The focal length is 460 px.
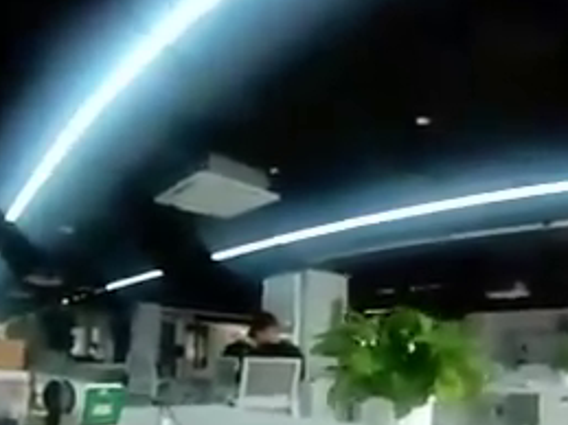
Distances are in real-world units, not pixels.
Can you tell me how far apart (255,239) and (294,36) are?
2.748 m

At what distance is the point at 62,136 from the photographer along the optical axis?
339.3 cm

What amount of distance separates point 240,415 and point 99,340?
442.8 cm

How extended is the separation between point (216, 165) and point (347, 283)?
8.227ft

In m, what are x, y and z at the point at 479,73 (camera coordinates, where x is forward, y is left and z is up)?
(2.608, -1.132, 0.910)

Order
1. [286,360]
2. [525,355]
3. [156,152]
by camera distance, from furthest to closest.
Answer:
[525,355] → [156,152] → [286,360]

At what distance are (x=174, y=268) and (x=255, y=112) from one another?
9.830ft

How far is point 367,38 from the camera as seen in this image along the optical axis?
2.558 metres

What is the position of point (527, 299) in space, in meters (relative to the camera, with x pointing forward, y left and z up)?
(4.577, -2.670, -0.873)

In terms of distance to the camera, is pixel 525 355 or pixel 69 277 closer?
pixel 525 355

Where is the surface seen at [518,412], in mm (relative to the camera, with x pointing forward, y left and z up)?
(2788, -1666, -1387)

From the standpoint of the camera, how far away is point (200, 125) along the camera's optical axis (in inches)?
135.81

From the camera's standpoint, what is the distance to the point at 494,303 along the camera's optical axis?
4792 millimetres

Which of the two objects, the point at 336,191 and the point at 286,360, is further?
the point at 336,191

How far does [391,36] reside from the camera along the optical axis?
98.85 inches

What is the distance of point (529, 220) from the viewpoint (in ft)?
13.348

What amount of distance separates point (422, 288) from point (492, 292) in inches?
32.64

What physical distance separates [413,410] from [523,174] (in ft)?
10.159

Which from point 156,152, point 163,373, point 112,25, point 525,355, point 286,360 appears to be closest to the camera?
point 112,25

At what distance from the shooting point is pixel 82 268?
5638mm

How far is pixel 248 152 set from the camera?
145.64 inches

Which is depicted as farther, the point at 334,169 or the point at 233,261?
the point at 233,261

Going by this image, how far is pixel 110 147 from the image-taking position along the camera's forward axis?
12.246 feet
